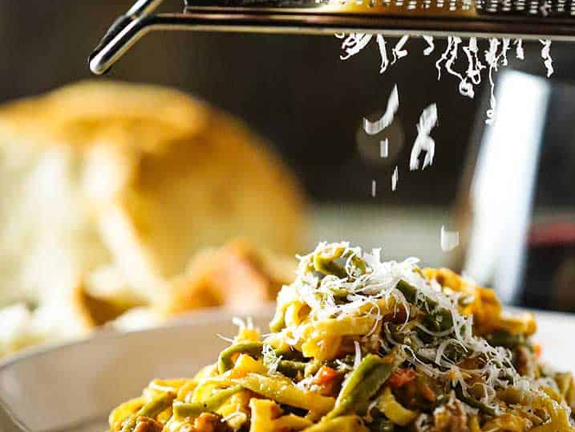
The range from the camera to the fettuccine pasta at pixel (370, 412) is 54.1 centimeters.
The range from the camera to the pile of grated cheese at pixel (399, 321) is 57.1 centimeters.
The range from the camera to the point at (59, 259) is 93.5 centimeters.
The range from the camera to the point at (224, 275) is 76.2 centimeters.
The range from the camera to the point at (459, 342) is 56.4 centimeters.
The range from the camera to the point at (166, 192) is 92.1 centimeters.
